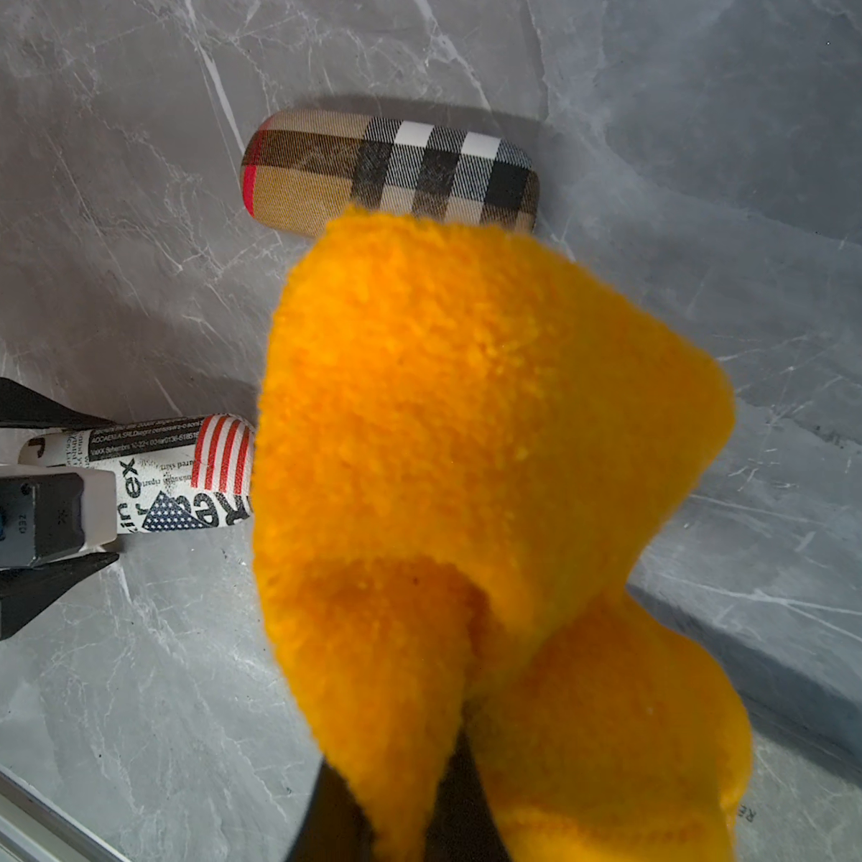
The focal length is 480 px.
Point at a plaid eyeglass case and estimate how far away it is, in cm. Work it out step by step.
Location: (323, 159)
Edge pixels: (243, 173), (535, 173)
Size in the image = 535 - 243 = 292 px
Real size ≈ 15.4 cm
Distance = focal length * real size / size in the image = 480 * 15.4 / 292 = 25.3 cm
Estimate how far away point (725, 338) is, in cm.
23.3
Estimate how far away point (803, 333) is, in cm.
22.5
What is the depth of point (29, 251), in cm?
34.0
